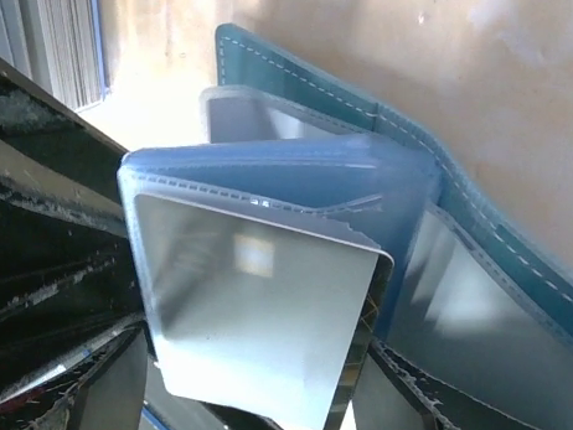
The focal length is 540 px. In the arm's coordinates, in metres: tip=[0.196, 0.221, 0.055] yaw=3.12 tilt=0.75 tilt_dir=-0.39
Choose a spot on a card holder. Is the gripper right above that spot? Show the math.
Card holder: pixel (542, 279)
Where the gripper would land: (246, 337)
Gap right in the picture ≈ 0.059 m
Gap up in the picture ≈ 0.029 m
Picture right, in the arm's axes = (cos(yaw), sin(yaw)) = (cos(3.12), sin(3.12)) = (-1.000, 0.022)
Picture up, in the arm's axes = (-sin(yaw), cos(yaw)) = (-0.022, -1.000)
Move = gap right × picture right + gap up × picture up = 0.059 × (-1.000, 0.022) + 0.029 × (-0.022, -1.000) = (-0.060, -0.028) m
Goal = tip + move = (0.196, 0.221) + (-0.060, -0.028) = (0.136, 0.193) m
Distance to move = √((-0.060)² + (-0.028)²) = 0.066 m
Lined up (within 0.02 m)? 0.066 ≥ 0.02, so no
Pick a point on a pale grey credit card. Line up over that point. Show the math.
Pale grey credit card: pixel (256, 299)
Where the gripper would land: (246, 337)
Gap right in the picture ≈ 0.012 m
Gap up in the picture ≈ 0.026 m
Picture right, in the arm's axes = (cos(yaw), sin(yaw)) = (cos(3.12), sin(3.12)) = (-1.000, 0.022)
Picture up, in the arm's axes = (-sin(yaw), cos(yaw)) = (-0.022, -1.000)
Move = gap right × picture right + gap up × picture up = 0.012 × (-1.000, 0.022) + 0.026 × (-0.022, -1.000) = (-0.013, -0.026) m
Goal = tip + move = (0.196, 0.221) + (-0.013, -0.026) = (0.183, 0.195) m
Distance to move = √((-0.013)² + (-0.026)²) = 0.029 m
Lined up before the move (within 0.02 m)? 0.029 ≥ 0.02, so no
